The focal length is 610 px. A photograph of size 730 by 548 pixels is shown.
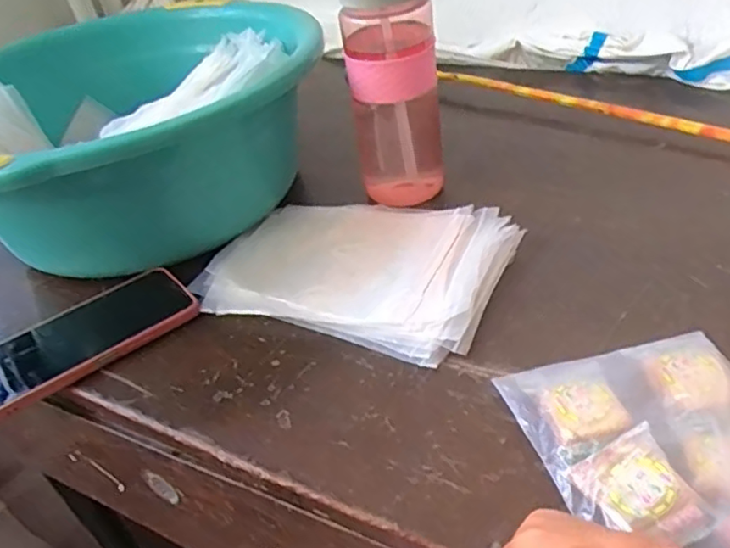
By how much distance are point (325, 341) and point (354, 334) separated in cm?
2.2

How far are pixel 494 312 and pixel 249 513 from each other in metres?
0.21

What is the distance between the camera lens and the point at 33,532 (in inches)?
39.52

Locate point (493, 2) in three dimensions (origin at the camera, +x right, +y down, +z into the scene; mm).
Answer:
(163, -343, 773)

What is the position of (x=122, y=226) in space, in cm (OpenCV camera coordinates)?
(-19.7, -3.9, 49.7)

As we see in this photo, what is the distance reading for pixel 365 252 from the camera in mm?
487

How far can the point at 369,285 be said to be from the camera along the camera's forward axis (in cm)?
45.6

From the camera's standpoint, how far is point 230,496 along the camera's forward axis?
1.267ft

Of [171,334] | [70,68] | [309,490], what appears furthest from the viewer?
[70,68]

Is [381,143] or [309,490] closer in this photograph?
[309,490]

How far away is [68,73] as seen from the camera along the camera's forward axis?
66.0 cm

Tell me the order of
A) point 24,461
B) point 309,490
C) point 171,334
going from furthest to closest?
point 24,461 → point 171,334 → point 309,490

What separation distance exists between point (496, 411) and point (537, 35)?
1.880ft

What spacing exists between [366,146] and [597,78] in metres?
0.36

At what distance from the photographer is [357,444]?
35.8cm

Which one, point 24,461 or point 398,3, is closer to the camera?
point 398,3

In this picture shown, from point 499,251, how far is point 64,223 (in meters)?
0.33

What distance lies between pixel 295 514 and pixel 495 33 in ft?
2.17

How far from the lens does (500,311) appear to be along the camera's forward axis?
1.423ft

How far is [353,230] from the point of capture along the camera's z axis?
0.52 m

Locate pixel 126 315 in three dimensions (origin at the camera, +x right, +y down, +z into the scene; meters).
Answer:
(-0.186, 0.032, 0.478)

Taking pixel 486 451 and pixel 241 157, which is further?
pixel 241 157

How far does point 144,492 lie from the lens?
17.78 inches
